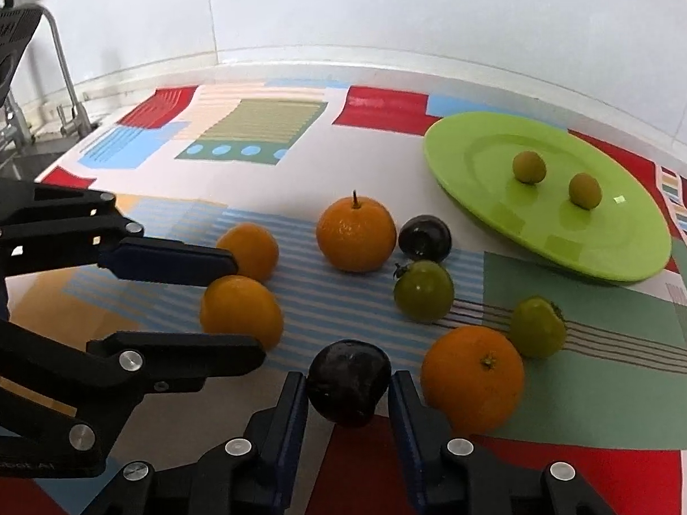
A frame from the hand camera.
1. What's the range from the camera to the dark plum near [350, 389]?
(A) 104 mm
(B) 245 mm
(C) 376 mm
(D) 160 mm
A
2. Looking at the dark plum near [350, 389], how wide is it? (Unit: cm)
2.5 cm.
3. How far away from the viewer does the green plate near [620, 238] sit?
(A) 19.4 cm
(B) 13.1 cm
A
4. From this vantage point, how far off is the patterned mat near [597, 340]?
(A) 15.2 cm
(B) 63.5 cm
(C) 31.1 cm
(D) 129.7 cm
A
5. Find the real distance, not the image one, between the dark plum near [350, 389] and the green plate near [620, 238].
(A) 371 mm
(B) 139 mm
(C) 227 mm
C
